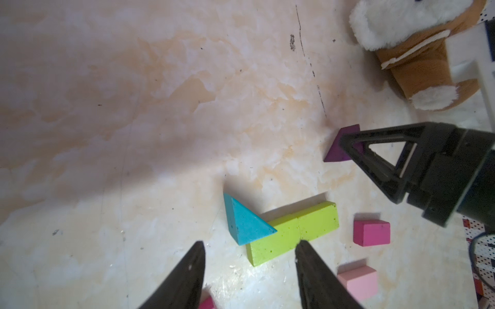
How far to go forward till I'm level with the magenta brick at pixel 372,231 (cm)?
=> Still 10.7cm.
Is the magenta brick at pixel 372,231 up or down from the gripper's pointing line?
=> You'd move down.
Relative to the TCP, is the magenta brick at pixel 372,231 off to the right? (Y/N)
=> Y
